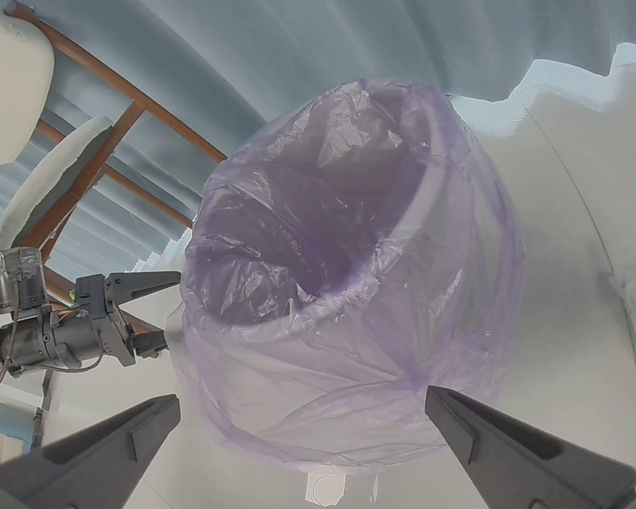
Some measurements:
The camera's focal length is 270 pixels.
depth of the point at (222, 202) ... 23.4 cm
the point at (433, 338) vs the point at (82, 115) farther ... the point at (82, 115)
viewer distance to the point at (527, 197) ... 30.8 cm
